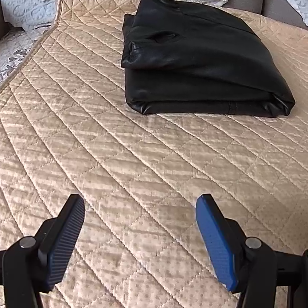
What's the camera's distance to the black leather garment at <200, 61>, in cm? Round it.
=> 21 cm, roughly.
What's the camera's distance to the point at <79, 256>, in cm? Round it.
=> 14 cm, roughly.
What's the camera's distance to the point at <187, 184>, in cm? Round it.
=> 18 cm, roughly.
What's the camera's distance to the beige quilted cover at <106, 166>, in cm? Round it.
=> 19 cm, roughly.
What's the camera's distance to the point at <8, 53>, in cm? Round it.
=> 35 cm, roughly.
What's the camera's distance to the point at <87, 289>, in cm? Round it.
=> 13 cm, roughly.
